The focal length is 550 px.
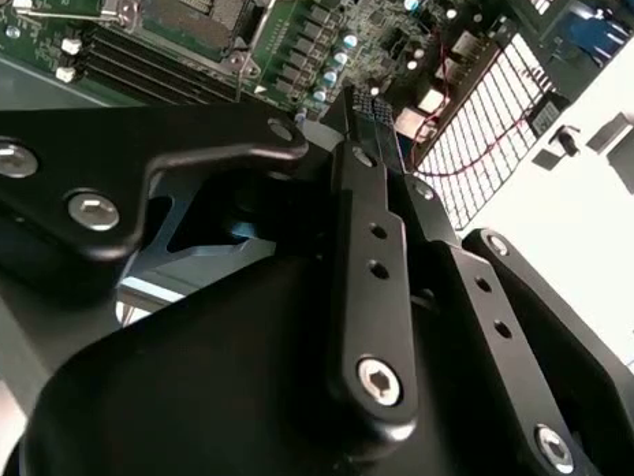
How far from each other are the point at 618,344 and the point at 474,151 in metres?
0.370

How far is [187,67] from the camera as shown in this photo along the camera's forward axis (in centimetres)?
34.5

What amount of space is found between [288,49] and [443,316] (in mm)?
274

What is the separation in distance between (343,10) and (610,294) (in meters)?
0.354

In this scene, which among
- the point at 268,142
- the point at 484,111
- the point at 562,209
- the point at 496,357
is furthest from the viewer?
the point at 562,209

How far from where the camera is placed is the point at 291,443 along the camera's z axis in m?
0.066

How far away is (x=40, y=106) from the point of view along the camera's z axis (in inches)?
13.05

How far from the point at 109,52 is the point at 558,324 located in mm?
323

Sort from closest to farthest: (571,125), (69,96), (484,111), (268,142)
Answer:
(268,142), (571,125), (484,111), (69,96)

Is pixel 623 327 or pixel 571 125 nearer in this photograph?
pixel 571 125

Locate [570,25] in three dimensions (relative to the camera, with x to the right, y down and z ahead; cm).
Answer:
(10.1, -8.4, 21.1)

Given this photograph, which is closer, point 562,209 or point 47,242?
point 47,242

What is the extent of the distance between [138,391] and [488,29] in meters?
0.299

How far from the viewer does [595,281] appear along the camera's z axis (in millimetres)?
477

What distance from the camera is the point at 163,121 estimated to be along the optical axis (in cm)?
9.9

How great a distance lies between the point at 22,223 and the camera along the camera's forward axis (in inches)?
2.71

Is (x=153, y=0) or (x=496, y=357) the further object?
(x=153, y=0)

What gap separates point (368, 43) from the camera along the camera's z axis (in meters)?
0.331

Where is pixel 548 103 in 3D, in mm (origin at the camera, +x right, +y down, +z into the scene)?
(90, -52, 208)

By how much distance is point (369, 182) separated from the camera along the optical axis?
0.385ft

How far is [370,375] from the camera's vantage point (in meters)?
0.070

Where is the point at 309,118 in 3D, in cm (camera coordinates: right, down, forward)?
(-0.5, -8.1, 36.4)

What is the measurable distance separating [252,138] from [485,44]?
0.815 ft
